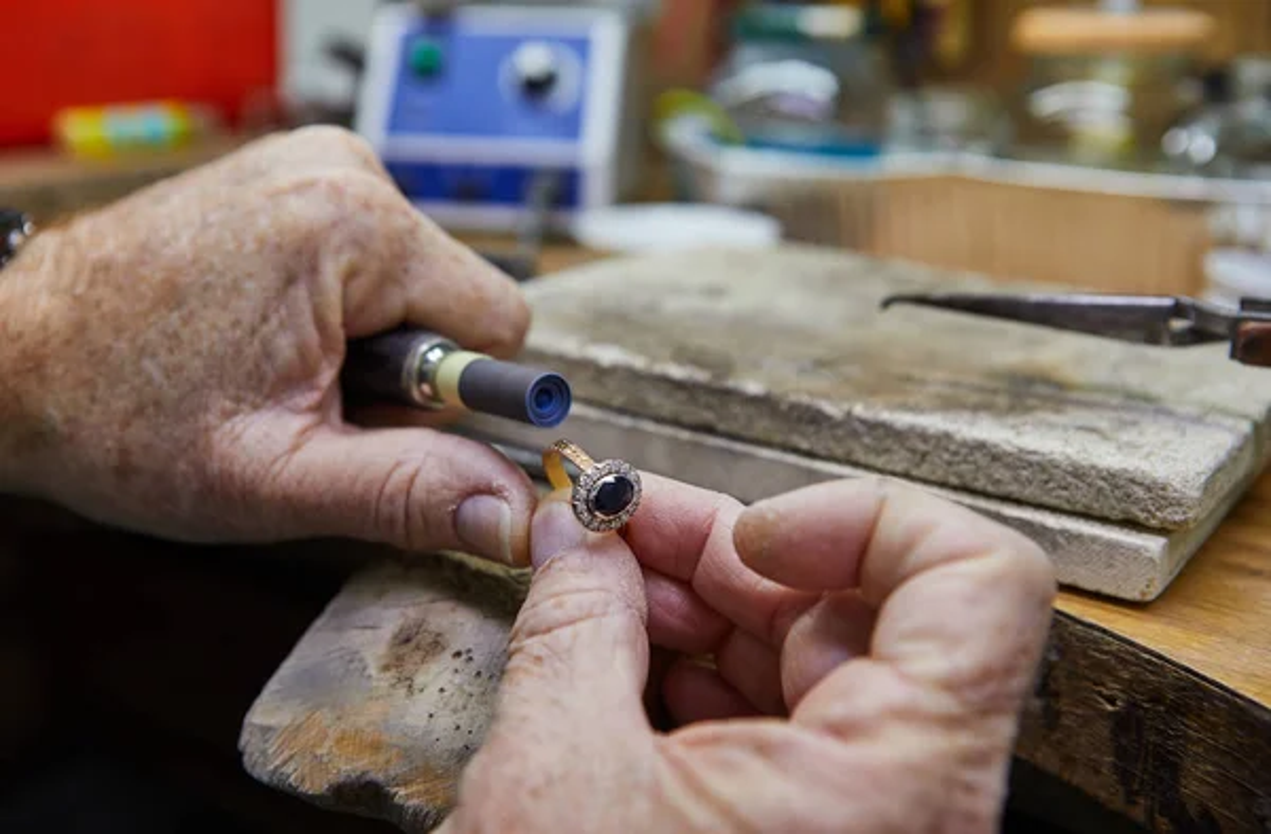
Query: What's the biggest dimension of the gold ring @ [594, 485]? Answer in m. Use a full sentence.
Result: End to end, the gold ring @ [594, 485] spans about 0.025 m.
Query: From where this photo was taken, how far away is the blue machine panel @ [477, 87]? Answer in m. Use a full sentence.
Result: The blue machine panel @ [477, 87] is at a depth of 0.865 m.
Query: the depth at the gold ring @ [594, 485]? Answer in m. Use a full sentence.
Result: In camera coordinates, the gold ring @ [594, 485] has a depth of 0.405 m.
